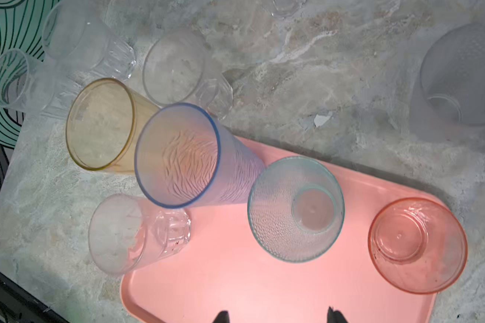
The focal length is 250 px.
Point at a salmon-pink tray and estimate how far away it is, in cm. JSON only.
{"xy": [276, 297], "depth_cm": 31.0}
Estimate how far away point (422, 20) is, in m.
0.301
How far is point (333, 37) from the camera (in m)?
0.327
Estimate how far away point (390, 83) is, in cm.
30.3
